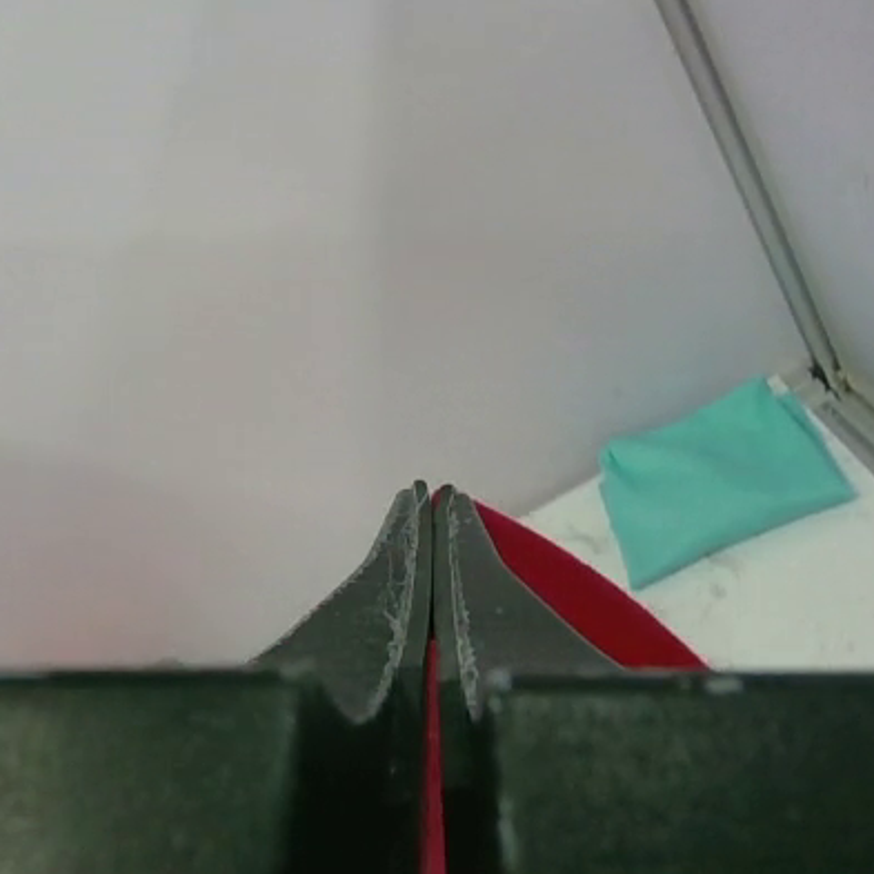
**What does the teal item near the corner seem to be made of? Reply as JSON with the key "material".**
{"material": "fabric"}

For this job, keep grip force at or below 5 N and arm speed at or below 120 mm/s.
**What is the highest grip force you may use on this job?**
The highest grip force I may use is 5 N.

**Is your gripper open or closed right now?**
Closed, or very nearly

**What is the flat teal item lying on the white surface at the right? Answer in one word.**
Cloth

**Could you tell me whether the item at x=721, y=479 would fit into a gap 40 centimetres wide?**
Yes.

